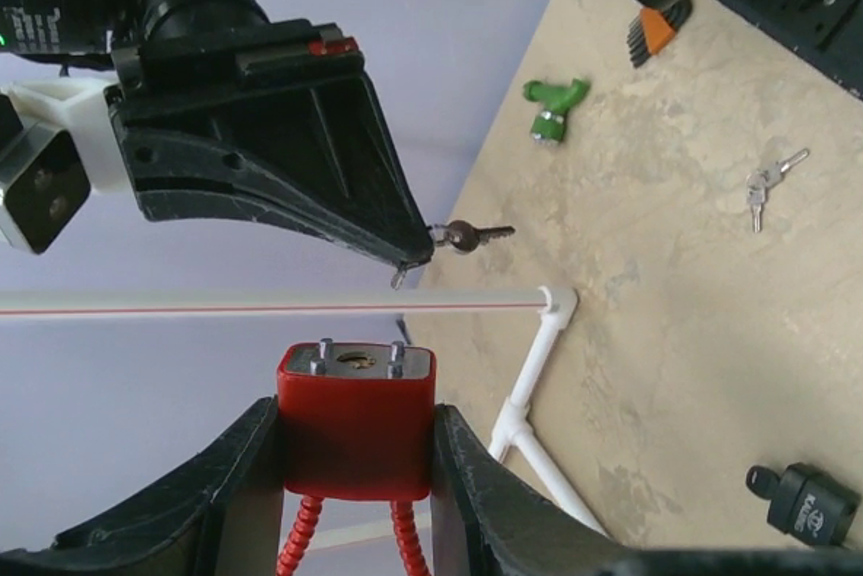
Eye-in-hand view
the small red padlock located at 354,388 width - 3.1 cm
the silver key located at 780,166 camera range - 52.6 cm
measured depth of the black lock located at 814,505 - 47.8 cm
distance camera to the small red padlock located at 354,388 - 12.7 cm
